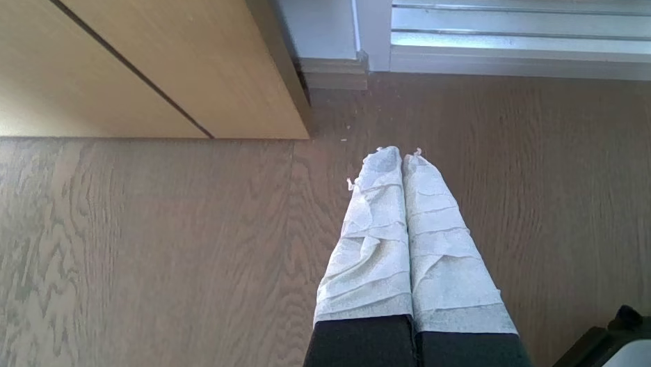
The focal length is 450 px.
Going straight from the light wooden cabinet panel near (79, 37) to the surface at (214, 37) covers thirteen centimetres.
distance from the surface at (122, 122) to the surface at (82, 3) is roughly twenty-nine centimetres
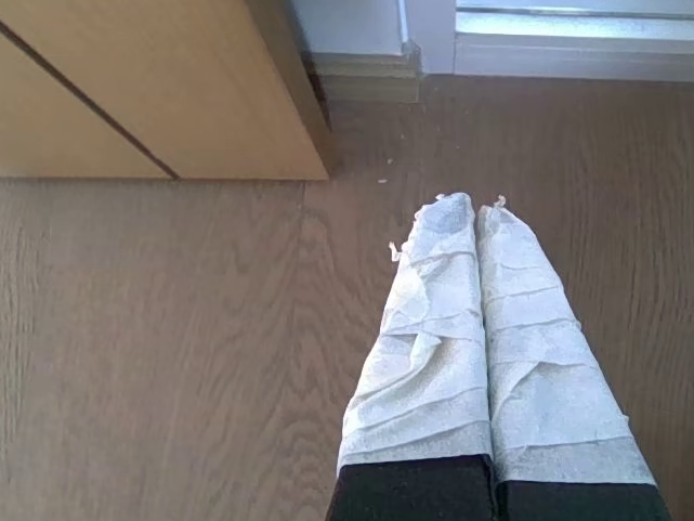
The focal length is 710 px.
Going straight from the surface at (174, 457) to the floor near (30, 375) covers sixteen centimetres.
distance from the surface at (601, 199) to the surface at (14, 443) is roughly sixty-one centimetres
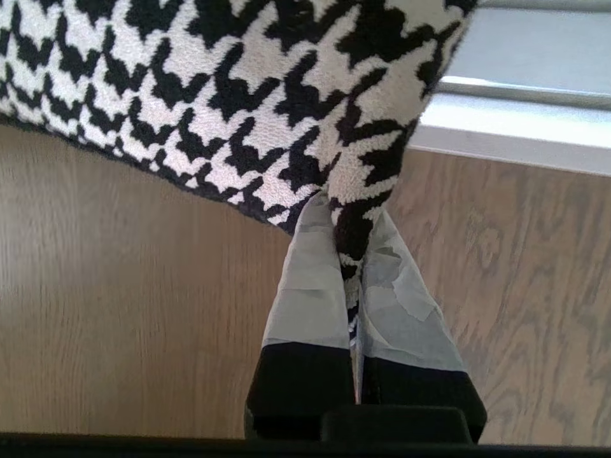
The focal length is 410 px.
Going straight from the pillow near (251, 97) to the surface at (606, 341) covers thirty centimetres.
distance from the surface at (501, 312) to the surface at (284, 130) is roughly twenty-five centimetres
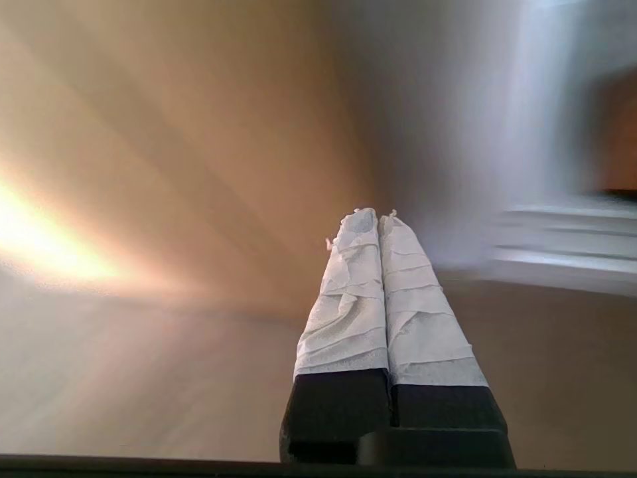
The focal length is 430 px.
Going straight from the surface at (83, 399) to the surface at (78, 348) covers twelve centimetres.
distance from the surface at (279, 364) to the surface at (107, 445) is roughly thirty-seven centimetres
